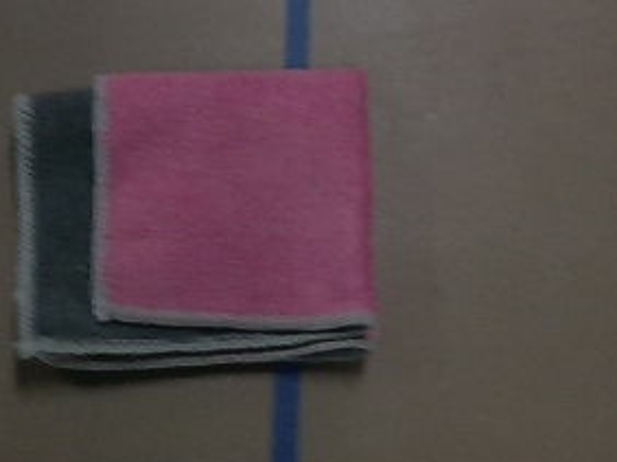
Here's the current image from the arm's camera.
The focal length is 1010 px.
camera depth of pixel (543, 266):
15.8 inches.
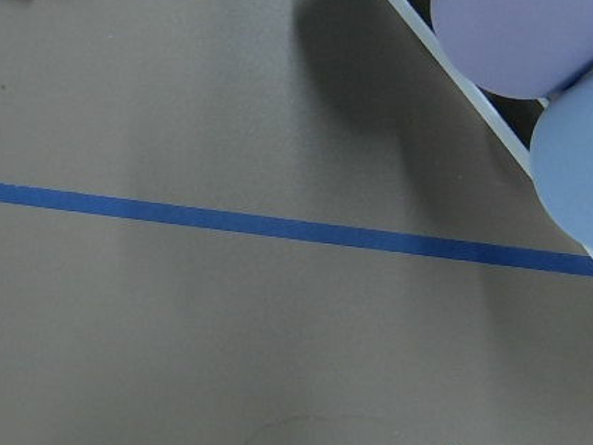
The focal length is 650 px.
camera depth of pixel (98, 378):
12.6 inches.
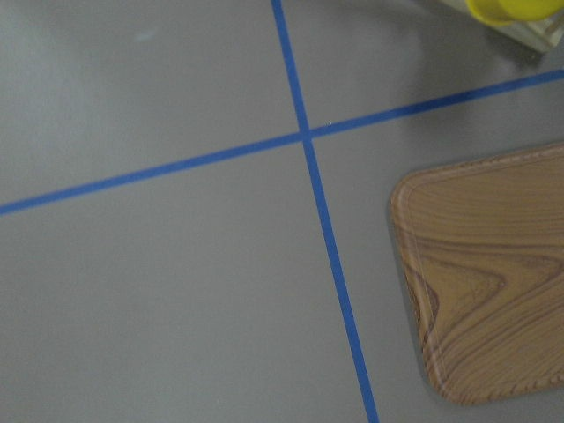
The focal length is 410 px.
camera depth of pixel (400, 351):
15.7 inches.
